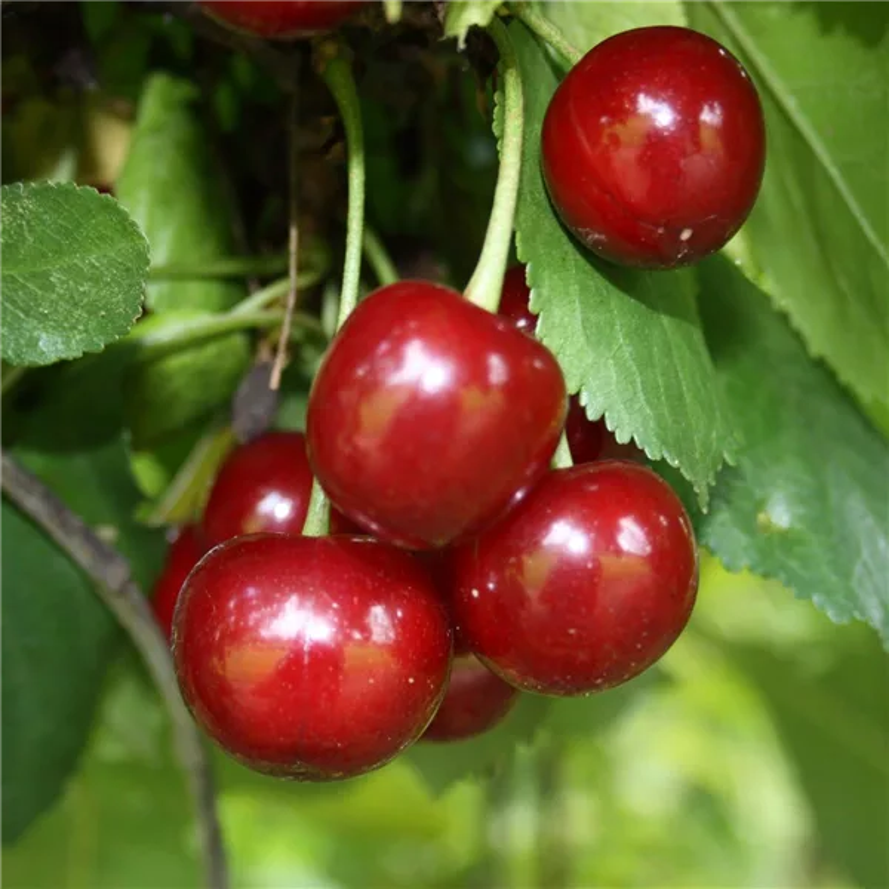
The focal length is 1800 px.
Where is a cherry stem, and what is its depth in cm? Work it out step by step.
Pixel: (351, 234)
Opposite edges: (325, 532), (338, 48)
Size in pixels = √((338 − 325)² + (532 − 48)²) = 484 px
Real size ≈ 4.1 cm
Depth = focal length × real size / size in pixels = 1800 × 4.1 / 484 = 15.2 cm
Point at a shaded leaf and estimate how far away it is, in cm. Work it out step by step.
Pixel: (618, 322)
Opposite edges: (511, 28), (703, 500)
Size in pixels = √((703 − 511)² + (500 − 28)²) = 510 px
Real size ≈ 4.3 cm
Depth = focal length × real size / size in pixels = 1800 × 4.3 / 510 = 15.2 cm
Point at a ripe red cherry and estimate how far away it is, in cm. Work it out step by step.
Pixel: (310, 654)
Opposite edges: (174, 633), (446, 671)
Size in pixels = √((446 − 174)² + (671 − 633)²) = 275 px
Real size ≈ 2.1 cm
Depth = focal length × real size / size in pixels = 1800 × 2.1 / 275 = 13.7 cm
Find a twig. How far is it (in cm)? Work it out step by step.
Pixel: (292, 248)
Opposite edges: (274, 390), (295, 85)
Size in pixels = √((295 − 274)² + (390 − 85)²) = 306 px
Real size ≈ 2.9 cm
Depth = focal length × real size / size in pixels = 1800 × 2.9 / 306 = 17.1 cm
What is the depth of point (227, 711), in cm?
13.9
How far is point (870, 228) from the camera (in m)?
0.175
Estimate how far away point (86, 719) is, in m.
0.197
